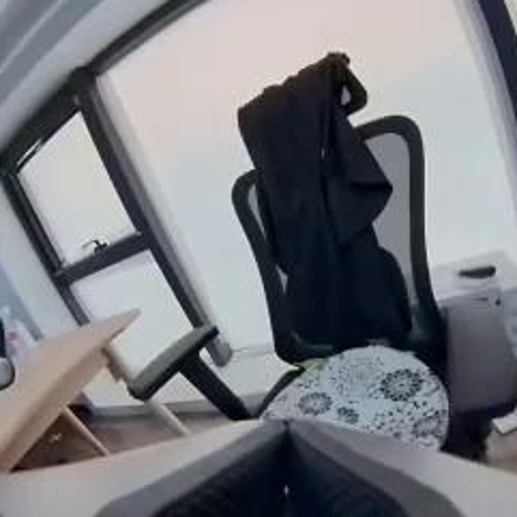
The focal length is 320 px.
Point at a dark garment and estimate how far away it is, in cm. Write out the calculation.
Position in the image: (320, 194)
Endpoints: (262, 224), (392, 192)
Apparent size = sqrt((392 - 262)**2 + (224 - 192)**2) = 134 px
Real size ~ 32.5 cm
Distance from the camera = focal length * real size / apparent size = 320 * 32.5 / 134 = 77.6 cm
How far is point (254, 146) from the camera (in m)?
0.842
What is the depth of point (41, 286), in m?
1.762
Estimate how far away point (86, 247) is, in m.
1.754
